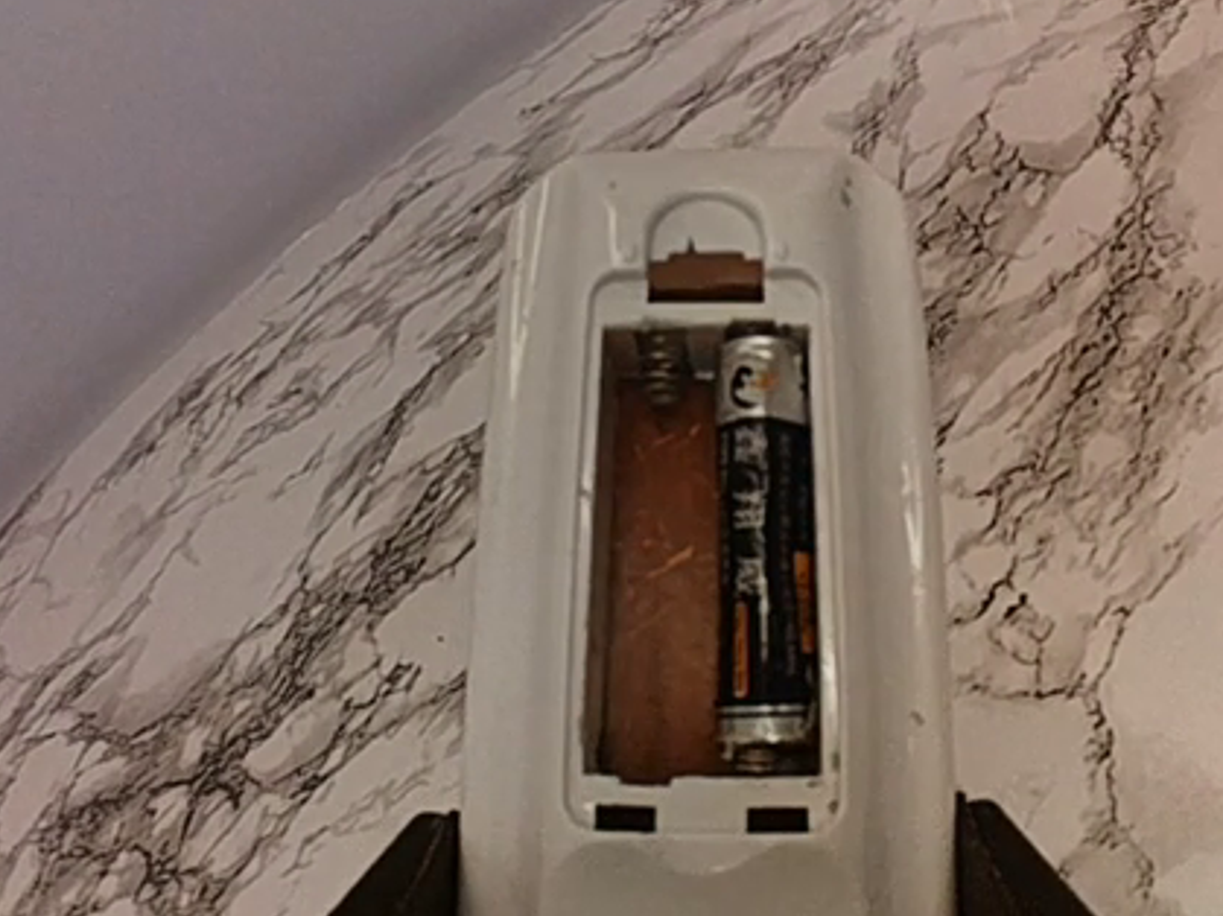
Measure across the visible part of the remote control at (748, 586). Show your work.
True size ≈ 4.6 cm
Edges: (471, 586), (941, 586)
Size in the image = 941 − 471 = 470 px
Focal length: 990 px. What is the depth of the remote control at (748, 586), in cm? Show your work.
Depth = focal length × true size ÷ size in the image = 990 × 4.6 ÷ 470 = 9.7 cm
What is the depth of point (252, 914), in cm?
22.0
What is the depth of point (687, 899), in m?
0.076
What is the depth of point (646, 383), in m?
0.106
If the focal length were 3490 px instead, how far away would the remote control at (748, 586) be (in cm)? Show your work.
Depth = focal length × true size ÷ size in the image = 3490 × 4.6 ÷ 470 = 34.2 cm
